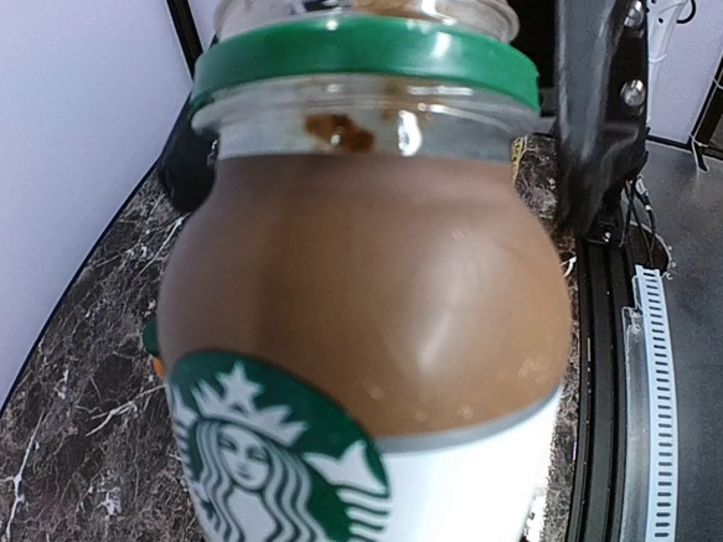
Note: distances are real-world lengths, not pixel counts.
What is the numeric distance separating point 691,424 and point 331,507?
19.83 inches

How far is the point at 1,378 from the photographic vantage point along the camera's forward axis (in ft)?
1.46

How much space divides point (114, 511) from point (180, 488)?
8.8cm

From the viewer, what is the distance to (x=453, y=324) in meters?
0.05

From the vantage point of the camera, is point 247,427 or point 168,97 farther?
point 168,97

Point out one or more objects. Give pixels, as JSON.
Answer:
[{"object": "green ring", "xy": [361, 51]}]

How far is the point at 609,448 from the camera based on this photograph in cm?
36.2

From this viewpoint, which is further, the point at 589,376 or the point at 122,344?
the point at 122,344

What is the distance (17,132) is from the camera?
431 millimetres

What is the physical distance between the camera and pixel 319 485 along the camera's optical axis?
0.155 ft

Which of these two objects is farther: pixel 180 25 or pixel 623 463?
pixel 180 25

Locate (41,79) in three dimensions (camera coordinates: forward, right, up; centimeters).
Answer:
(44.8, -45.8, 27.7)

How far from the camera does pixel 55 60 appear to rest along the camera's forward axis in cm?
46.2

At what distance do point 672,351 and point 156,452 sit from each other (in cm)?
60.5

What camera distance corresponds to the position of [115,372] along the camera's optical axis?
458 mm

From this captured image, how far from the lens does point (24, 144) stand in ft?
1.47

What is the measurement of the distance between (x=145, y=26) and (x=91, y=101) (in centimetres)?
19.6

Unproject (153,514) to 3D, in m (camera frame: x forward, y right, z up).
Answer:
(0.356, -0.215, -0.253)
